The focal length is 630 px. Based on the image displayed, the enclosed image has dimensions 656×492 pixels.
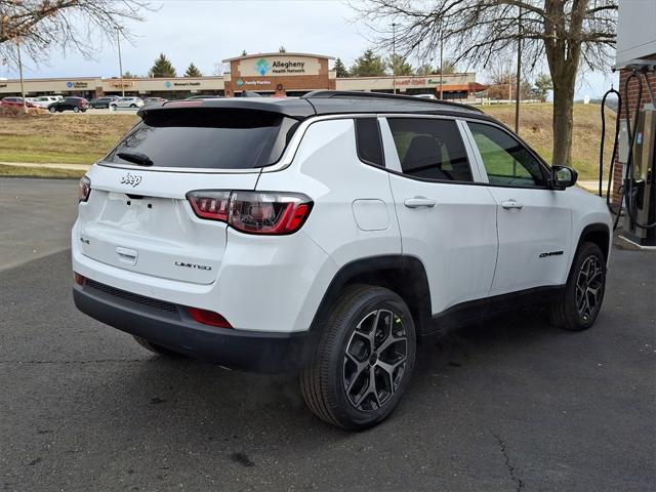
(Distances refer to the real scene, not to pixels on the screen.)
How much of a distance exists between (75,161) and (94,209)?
81.5 feet

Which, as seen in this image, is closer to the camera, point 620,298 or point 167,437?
point 167,437

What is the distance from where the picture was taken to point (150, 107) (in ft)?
12.1

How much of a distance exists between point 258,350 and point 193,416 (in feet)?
3.03

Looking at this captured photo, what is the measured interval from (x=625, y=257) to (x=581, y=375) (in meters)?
4.77

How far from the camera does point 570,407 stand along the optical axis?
12.5 feet

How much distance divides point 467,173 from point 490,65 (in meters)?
14.7

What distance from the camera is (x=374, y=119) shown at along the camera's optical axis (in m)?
3.56

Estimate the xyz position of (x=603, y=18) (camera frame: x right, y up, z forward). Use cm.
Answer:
(695, 573, 1580)

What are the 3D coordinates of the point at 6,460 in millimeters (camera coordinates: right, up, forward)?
(-1578, -1054, 3074)

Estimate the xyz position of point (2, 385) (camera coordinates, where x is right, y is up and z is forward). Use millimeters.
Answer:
(-2056, -884, 3955)

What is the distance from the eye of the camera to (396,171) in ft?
11.6

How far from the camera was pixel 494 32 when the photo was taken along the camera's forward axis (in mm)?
16203

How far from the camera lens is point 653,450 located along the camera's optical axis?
3.29 m

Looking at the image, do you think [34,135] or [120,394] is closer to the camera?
[120,394]

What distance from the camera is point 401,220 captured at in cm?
346

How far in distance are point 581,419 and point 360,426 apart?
1325mm

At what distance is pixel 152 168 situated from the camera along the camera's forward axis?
130 inches

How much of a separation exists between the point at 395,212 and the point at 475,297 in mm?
1034

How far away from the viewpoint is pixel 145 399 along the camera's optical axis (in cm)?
381

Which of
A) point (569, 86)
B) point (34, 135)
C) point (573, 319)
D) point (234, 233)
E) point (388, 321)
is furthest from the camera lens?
point (34, 135)

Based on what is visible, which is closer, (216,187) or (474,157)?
(216,187)

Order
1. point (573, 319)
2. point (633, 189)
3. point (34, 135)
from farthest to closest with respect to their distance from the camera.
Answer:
1. point (34, 135)
2. point (633, 189)
3. point (573, 319)
